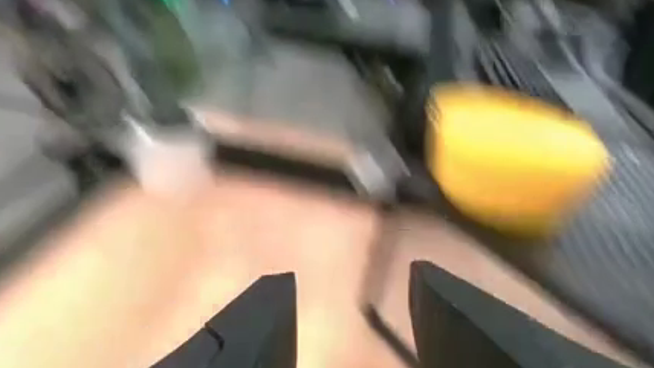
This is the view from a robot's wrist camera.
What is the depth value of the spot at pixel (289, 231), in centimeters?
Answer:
The camera is 58.4 centimeters from the spot at pixel (289, 231).
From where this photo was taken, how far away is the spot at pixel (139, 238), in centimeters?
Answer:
It's 52.3 centimeters away.
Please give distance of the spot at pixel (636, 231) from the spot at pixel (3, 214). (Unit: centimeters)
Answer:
Straight line: 209.8 centimeters.
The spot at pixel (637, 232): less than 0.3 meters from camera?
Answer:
No
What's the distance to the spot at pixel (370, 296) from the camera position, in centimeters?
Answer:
Somewhere near 50.1 centimeters.
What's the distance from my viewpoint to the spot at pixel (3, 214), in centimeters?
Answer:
Depth: 185.3 centimeters.
